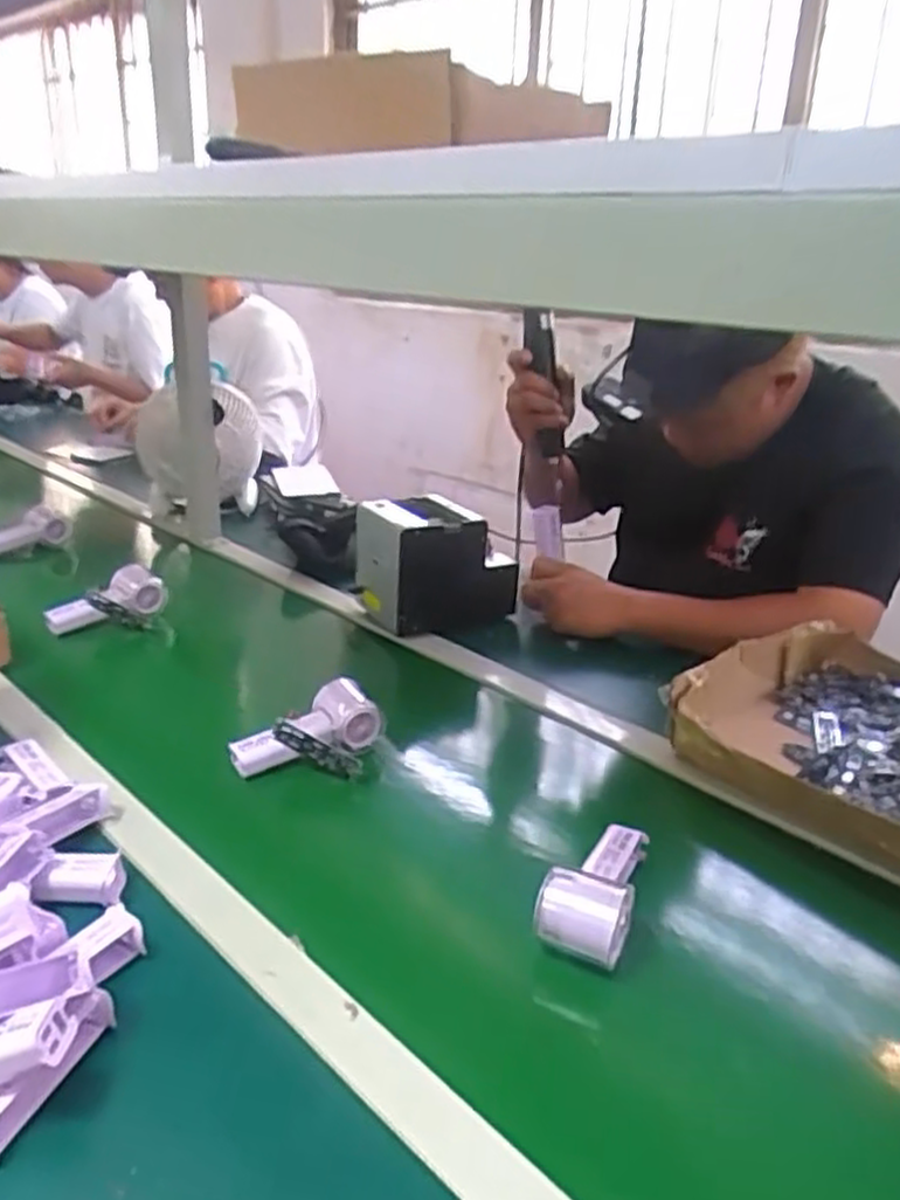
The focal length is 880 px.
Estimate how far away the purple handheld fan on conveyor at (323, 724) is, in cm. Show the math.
Edges: (242, 778), (370, 699)
Real size: about 14.5 cm
Size in the image = sqrt((370 - 242)^2 + (778 - 699)^2) = 150 px
Distance = focal length * real size / size in the image = 880 * 14.5 / 150 = 85.1 cm
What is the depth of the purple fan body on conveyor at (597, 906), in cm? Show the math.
Edges: (614, 823), (570, 956)
Real size: about 10.7 cm
Size in the image = sqrt((614 - 570)^2 + (956 - 823)^2) = 140 px
Distance = focal length * real size / size in the image = 880 * 10.7 / 140 = 67.3 cm
